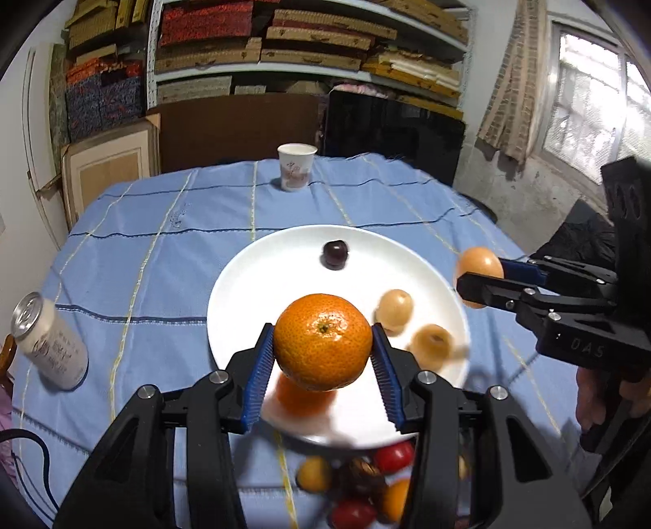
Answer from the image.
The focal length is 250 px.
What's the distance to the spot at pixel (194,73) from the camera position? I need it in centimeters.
81.5 centimeters
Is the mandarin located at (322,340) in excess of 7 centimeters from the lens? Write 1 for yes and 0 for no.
1
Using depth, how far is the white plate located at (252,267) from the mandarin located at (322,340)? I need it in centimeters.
18.5 centimeters
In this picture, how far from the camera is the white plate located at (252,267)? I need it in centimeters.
26.4 centimeters
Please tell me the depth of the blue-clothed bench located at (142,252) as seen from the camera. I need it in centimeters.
29.5 centimeters
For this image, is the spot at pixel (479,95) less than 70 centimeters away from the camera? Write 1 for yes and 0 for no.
0
